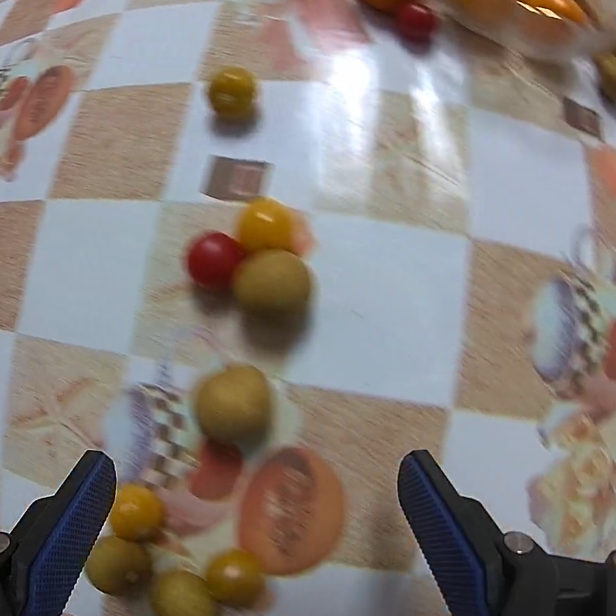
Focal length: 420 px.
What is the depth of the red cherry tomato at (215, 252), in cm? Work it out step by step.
Real span ≈ 2.1 cm
Edges: (199, 285), (226, 234)
Apparent span = √((226 - 199)² + (285 - 234)²) = 58 px
Distance from the camera = focal length × real span / apparent span = 420 × 2.1 / 58 = 15.2 cm
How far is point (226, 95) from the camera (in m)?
0.151
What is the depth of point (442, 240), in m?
0.148
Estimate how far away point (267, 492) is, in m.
0.152
